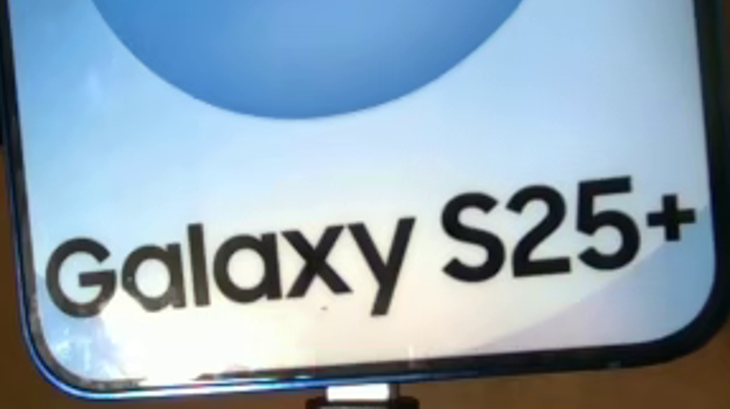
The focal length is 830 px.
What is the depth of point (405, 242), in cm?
8.0
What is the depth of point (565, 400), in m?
0.263
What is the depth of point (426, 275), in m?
0.080
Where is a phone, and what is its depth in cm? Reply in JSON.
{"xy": [365, 74], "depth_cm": 8.1}
